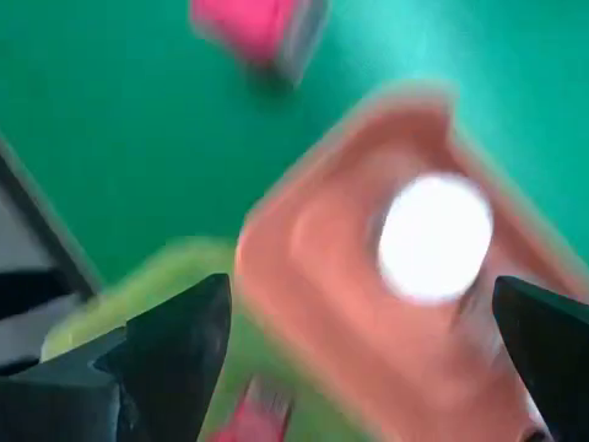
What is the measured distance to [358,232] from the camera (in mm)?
272

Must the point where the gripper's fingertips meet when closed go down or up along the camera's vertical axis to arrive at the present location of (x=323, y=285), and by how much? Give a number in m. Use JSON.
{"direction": "down", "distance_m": 0.026}

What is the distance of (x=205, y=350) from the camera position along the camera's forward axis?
9.0 centimetres

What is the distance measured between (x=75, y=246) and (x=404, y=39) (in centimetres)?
27.7

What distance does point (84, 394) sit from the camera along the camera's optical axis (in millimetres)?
54

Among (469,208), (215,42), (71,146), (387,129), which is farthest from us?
(71,146)

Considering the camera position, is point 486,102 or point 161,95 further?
point 161,95

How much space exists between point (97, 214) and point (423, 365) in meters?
0.26

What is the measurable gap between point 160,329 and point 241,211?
0.21m

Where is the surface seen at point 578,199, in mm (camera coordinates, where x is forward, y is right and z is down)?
(251, 192, -15)

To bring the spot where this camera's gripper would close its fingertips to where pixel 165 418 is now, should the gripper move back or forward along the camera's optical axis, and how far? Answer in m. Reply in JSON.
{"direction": "back", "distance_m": 0.034}

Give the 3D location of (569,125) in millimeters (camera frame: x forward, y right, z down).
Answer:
(246, 182, -63)

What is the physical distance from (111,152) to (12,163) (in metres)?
0.08

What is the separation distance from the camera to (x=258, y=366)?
11.83 inches

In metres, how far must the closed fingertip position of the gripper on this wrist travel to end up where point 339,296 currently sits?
0.17

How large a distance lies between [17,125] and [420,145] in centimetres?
28.5

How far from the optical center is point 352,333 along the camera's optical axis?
274 mm

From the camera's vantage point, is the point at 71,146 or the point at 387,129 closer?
the point at 387,129

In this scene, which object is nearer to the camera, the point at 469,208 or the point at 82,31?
the point at 469,208

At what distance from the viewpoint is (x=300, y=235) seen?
0.28m

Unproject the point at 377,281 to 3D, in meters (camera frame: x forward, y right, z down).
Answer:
(0.274, 0.058, 0.042)

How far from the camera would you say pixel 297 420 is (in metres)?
0.30

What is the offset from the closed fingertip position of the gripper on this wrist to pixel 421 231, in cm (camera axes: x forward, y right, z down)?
(4.9, 3.2, -1.5)

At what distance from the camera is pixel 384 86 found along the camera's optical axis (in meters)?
0.26

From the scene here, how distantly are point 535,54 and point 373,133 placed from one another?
0.12m

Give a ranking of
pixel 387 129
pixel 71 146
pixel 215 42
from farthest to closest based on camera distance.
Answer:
pixel 71 146
pixel 215 42
pixel 387 129

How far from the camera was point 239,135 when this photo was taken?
279 millimetres
